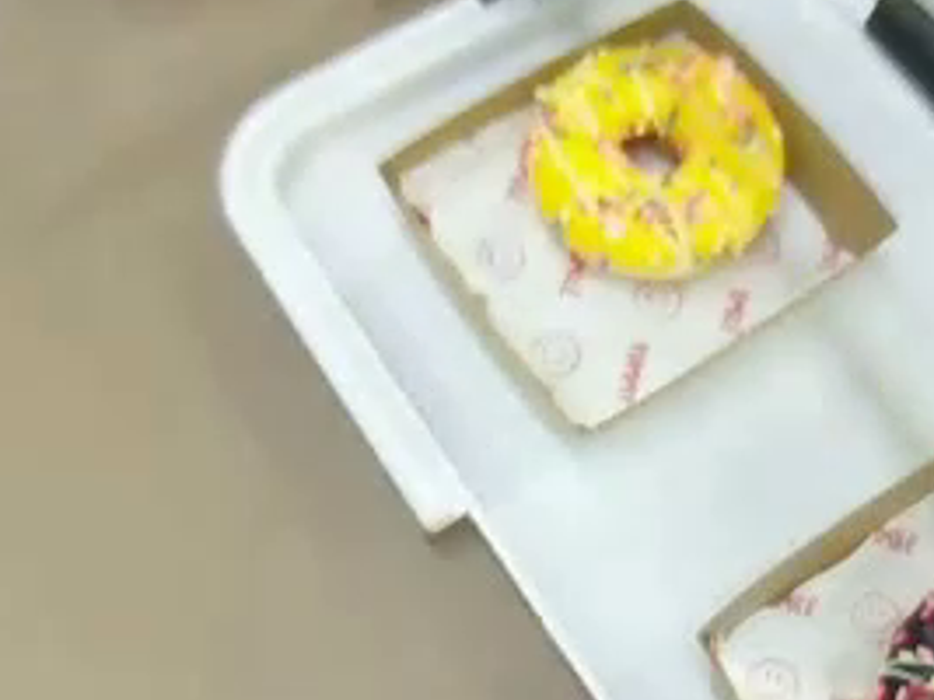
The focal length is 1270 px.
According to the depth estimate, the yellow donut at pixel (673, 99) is 0.456 m from the camera.
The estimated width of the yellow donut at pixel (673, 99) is 0.094 m.
